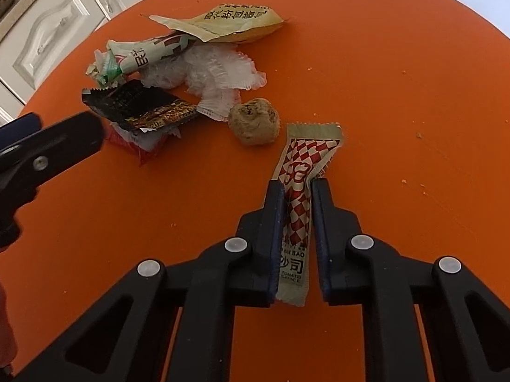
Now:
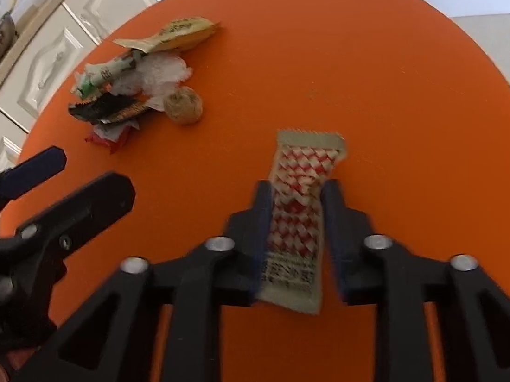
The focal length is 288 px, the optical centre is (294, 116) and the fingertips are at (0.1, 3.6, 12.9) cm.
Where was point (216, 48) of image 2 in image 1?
[287, 50]
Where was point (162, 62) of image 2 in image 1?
[223, 57]
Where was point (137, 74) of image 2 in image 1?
[183, 66]
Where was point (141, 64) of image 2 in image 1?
[189, 53]
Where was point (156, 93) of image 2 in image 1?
[208, 95]
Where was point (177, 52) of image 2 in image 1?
[234, 45]
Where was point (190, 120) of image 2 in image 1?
[265, 141]
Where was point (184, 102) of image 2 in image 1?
[262, 120]
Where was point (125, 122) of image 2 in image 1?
[165, 128]
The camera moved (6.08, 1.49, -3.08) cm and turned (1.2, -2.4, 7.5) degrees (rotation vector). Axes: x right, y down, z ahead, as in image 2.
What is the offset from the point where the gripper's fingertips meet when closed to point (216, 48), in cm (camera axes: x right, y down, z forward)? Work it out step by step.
Same point in image 1: (287, 50)
Lens distortion: small
Without the rotation = (287, 50) rotated by (-1.2, 2.4, -7.5) degrees = (291, 57)
Parallax in x = 291 - 216 = 75 px
Pixels from centre = 291 - 294 = -3 px
Depth = (focal length * move right - pixels from centre * move ahead) / parallax = (288 * 6.08 - (-3) * (-3.08)) / 75 = (1751.04 - 9.24) / 75 = 1741.8 / 75 = 23.2 cm
Right of the camera ≈ -6.6 cm
Down from the camera ≈ -5.7 cm
Offset = (right, down, depth) - fingertips = (-6.6, -5.7, 23.2) - (0.1, 3.6, 12.9) = (-6.7, -9.3, 10.3) cm
Between the fingers? no
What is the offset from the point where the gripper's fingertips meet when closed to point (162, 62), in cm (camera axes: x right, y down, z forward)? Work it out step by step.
Same point in image 1: (223, 57)
Lens distortion: too large to triangulate
Depth by eye ≈ 20.6 cm
Right of the camera ≈ -10.4 cm
Down from the camera ≈ -4.3 cm
Offset = (right, down, depth) - fingertips = (-10.4, -4.3, 20.6) - (0.1, 3.6, 12.9) = (-10.5, -7.9, 7.7) cm
Between the fingers? no
